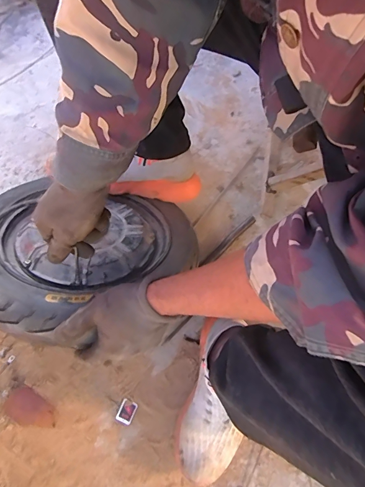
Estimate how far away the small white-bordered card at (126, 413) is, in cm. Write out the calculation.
Edge pixels: (131, 400), (121, 424)
True span ≈ 4.6 cm
Span in pixels = √((131 − 121)² + (424 − 400)²) = 26 px
Focal length ≈ 350 px
Depth = focal length × true span ÷ span in pixels = 350 × 4.6 ÷ 26 = 61.9 cm
